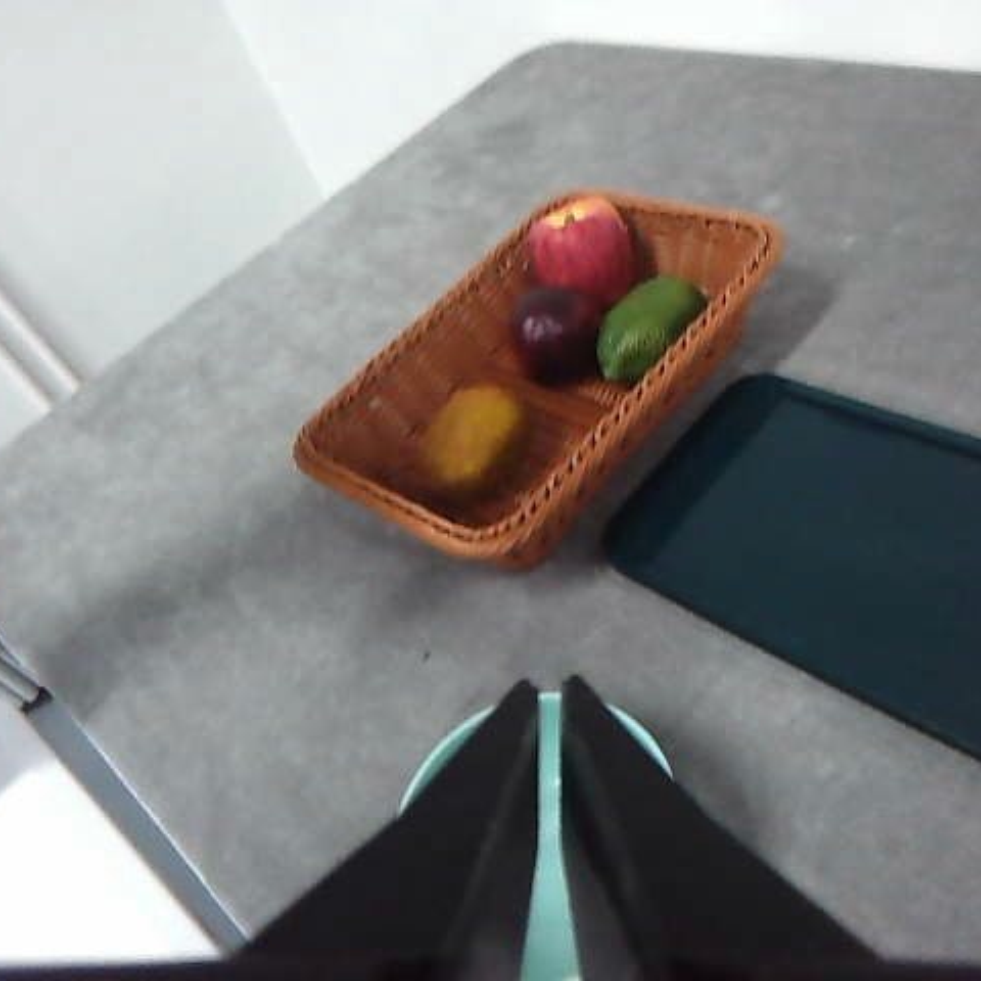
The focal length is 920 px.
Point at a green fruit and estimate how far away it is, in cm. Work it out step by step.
Pixel: (663, 305)
Edges: (602, 367), (687, 282)
Size in pixels = sqrt((687 - 602)^2 + (367 - 282)^2) = 120 px
True size: about 7.3 cm
Distance from the camera = focal length * true size / size in pixels = 920 * 7.3 / 120 = 56.0 cm
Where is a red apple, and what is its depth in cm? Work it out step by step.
Pixel: (581, 250)
Edges: (539, 279), (628, 234)
Size in pixels = sqrt((628 - 539)^2 + (279 - 234)^2) = 100 px
True size: about 6.6 cm
Distance from the camera = focal length * true size / size in pixels = 920 * 6.6 / 100 = 60.7 cm
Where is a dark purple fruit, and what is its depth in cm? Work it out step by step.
Pixel: (554, 321)
Edges: (550, 383), (559, 288)
Size in pixels = sqrt((559 - 550)^2 + (383 - 288)^2) = 95 px
True size: about 6.0 cm
Distance from the camera = focal length * true size / size in pixels = 920 * 6.0 / 95 = 58.1 cm
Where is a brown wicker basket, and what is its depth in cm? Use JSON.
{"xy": [358, 444], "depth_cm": 59.2}
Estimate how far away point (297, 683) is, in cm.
51.9
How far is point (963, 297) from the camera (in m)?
0.568
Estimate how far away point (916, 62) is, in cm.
76.1
